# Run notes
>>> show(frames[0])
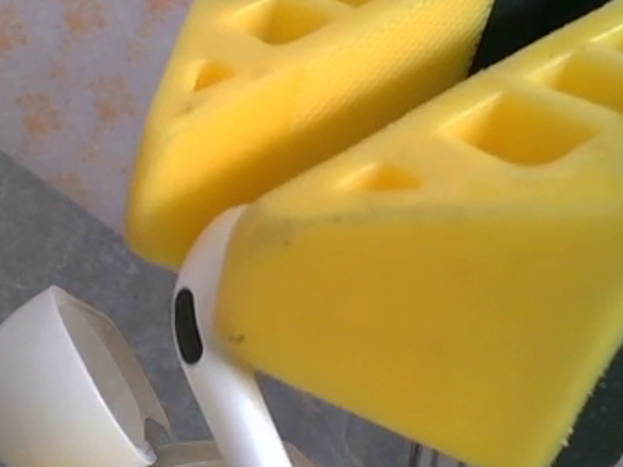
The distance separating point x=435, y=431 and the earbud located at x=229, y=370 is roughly 2 cm.
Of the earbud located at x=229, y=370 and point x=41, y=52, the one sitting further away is point x=41, y=52.
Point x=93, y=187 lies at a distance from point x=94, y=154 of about 4 cm.
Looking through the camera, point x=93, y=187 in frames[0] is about 78 cm away.
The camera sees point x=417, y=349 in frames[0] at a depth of 7 cm.
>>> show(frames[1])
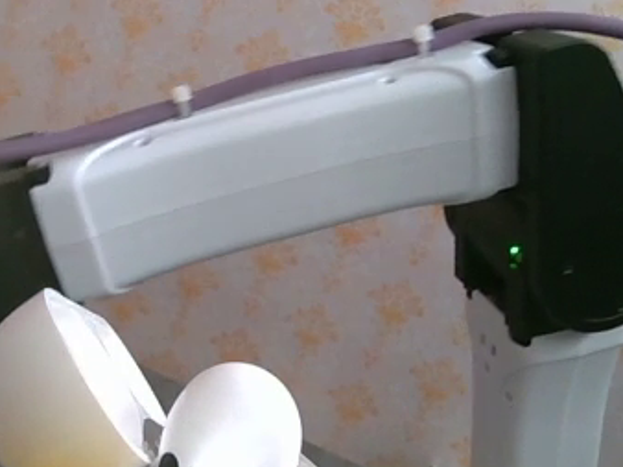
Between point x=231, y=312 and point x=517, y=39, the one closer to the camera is point x=517, y=39.
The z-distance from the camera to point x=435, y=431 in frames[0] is 7 cm.
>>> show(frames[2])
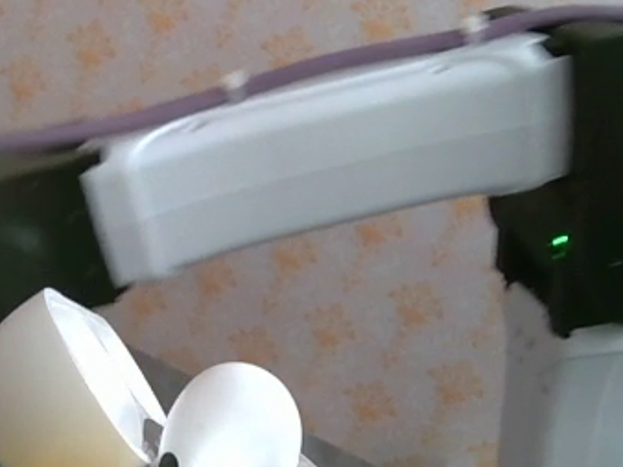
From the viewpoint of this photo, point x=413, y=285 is 75 cm away.
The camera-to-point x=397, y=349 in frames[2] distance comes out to 77 cm.
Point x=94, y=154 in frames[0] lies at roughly 77 cm from the camera.
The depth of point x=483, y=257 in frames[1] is 34 cm.
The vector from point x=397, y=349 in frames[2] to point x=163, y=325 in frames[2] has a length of 27 cm.
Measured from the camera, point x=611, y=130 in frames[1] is 27 cm away.
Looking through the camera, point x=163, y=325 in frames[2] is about 82 cm away.
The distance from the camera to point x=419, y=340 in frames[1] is 76 cm.
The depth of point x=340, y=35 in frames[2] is 72 cm.
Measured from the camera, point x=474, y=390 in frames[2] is 76 cm away.
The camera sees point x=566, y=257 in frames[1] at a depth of 29 cm.
